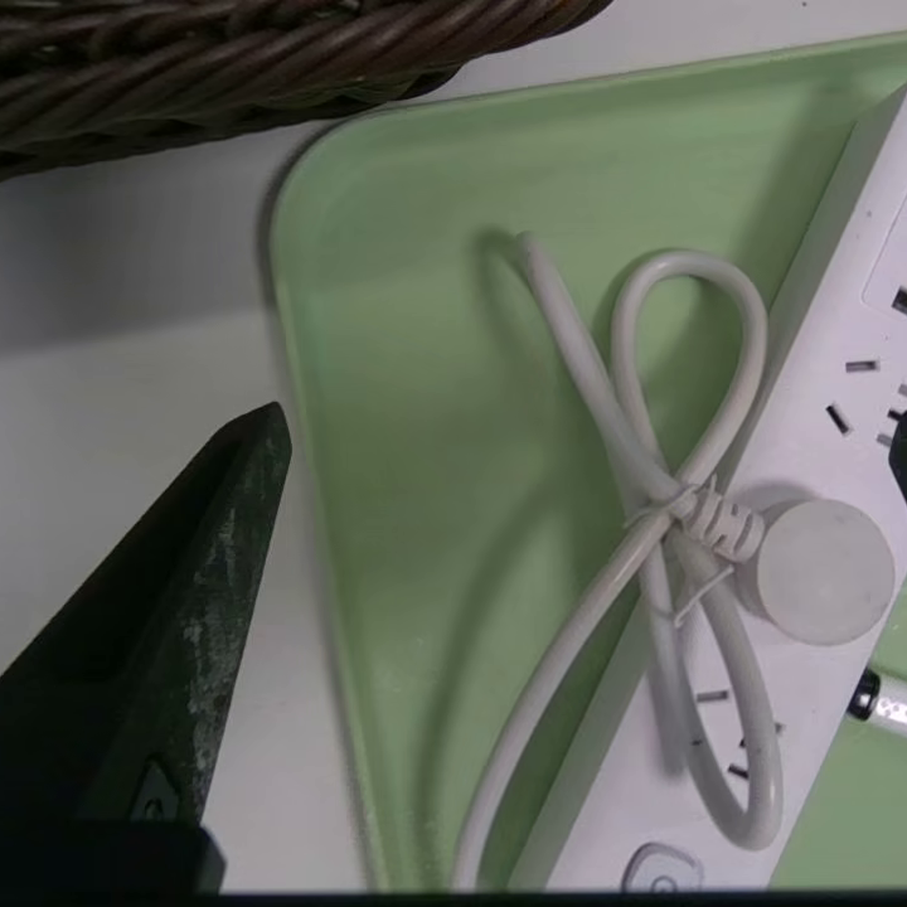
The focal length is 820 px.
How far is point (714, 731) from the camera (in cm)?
18.5
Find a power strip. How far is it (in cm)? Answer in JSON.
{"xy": [830, 479], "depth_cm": 18.8}
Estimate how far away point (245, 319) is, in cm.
22.0
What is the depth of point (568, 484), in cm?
21.8
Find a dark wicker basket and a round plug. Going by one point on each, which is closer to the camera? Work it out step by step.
Dark wicker basket: at (136, 102), depth ≈ 12.7 cm
Round plug: at (823, 571), depth ≈ 17.3 cm
Compare the depths: 12.7 < 17.3
Closer: dark wicker basket
